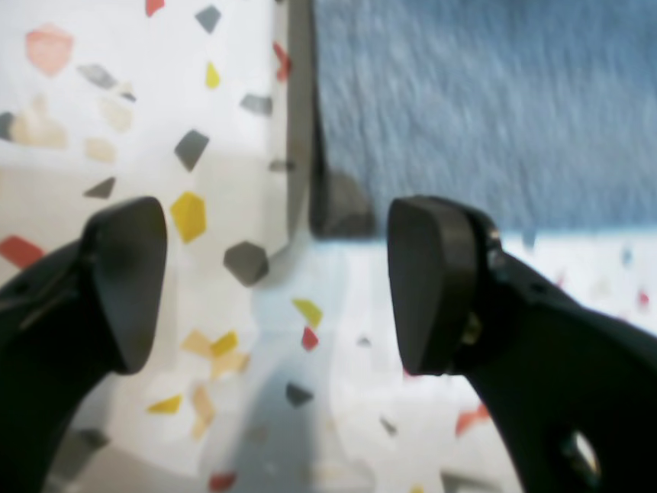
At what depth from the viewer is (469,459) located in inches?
6.05

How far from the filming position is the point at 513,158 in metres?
0.16

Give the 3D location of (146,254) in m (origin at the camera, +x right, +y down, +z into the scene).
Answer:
(-0.042, 0.002, 0.091)

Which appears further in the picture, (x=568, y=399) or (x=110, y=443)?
(x=110, y=443)

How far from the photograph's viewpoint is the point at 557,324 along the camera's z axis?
0.229 ft

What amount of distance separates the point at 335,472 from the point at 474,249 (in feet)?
0.32

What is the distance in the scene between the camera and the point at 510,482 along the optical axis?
0.513 feet

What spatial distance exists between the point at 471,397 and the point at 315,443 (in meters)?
0.06

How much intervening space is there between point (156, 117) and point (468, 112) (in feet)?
0.35

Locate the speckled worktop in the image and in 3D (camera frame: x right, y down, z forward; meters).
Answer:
(19, 146), at (-0.087, -0.028, 0.108)

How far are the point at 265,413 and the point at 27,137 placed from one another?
0.359 feet

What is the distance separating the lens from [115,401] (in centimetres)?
11.8

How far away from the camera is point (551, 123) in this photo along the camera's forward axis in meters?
0.16

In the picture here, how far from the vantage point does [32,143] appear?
0.11 meters

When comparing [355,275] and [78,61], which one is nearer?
[78,61]

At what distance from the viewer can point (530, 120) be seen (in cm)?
16.1

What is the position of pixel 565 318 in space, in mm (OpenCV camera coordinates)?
(37, 11, 68)

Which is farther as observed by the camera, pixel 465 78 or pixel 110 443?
pixel 465 78
